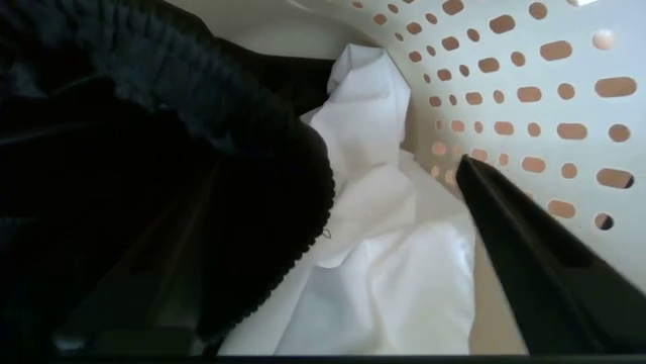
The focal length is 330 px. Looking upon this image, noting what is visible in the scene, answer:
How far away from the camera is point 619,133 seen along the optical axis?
21.5cm

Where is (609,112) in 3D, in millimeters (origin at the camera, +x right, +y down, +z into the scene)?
(186, -45, 211)

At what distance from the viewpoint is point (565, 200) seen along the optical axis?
26.3cm

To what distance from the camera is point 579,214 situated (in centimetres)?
25.7

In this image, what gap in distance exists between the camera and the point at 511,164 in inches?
11.78

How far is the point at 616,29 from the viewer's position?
20.2 centimetres

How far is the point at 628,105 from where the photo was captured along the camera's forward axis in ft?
0.690

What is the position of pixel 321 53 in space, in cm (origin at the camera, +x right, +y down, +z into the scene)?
(-0.1, -15.6, 39.9)

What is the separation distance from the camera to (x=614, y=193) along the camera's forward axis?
235 millimetres

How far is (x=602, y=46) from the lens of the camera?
0.654 feet

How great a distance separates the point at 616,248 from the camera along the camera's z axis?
234 millimetres
